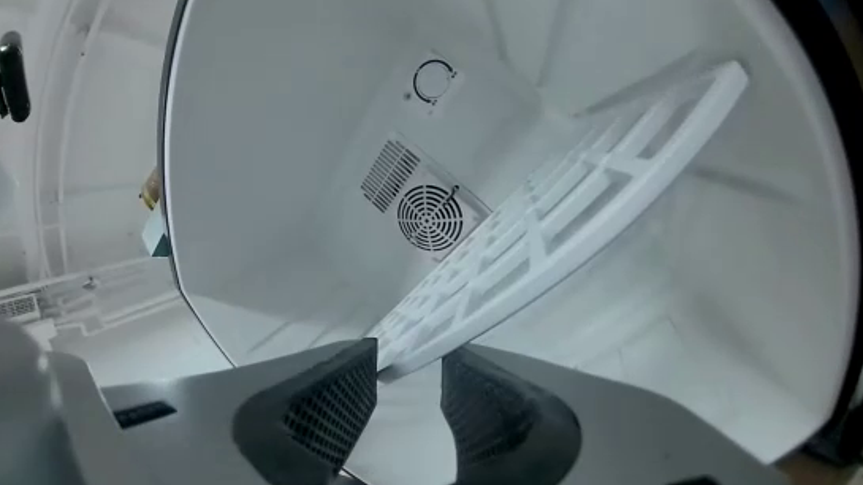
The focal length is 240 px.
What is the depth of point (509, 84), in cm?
19.3
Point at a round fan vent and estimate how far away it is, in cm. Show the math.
Location: (429, 211)
Endpoints: (431, 184), (431, 252)
Size in pixels = 252 - 184 = 68 px
Real size ~ 7.9 cm
Distance = focal length * real size / size in pixels = 240 * 7.9 / 68 = 27.9 cm
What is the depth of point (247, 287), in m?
0.253
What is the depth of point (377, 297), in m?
0.340
